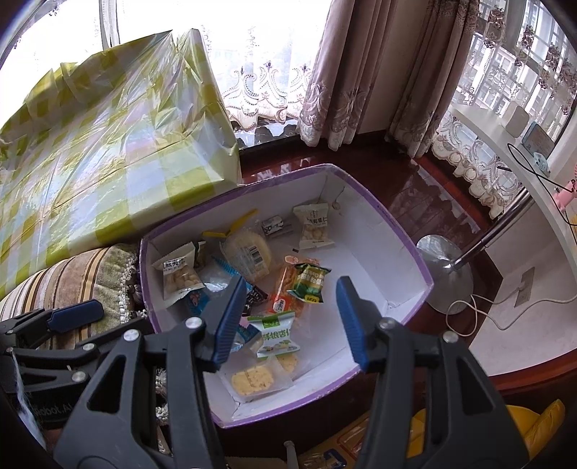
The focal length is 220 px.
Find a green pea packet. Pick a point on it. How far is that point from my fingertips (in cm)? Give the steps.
Where the fingertips would meet: pixel (293, 286), depth ≈ 12.9 cm
Green pea packet: pixel (309, 280), depth ≈ 27.5 cm
Forward = object depth - fingertip depth = 27.5 - 12.9 = 14.6 cm
Right of the fingertips ≈ 2.1 cm
Down from the fingertips ≈ 3.4 cm
Straight-line distance = √(forward² + right² + down²) = √(14.6² + 2.1² + 3.4²) = 15.1 cm
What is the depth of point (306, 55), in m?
0.900
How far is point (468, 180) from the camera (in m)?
1.126
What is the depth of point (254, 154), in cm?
119.6
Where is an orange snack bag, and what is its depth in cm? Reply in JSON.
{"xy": [281, 302], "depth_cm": 27.5}
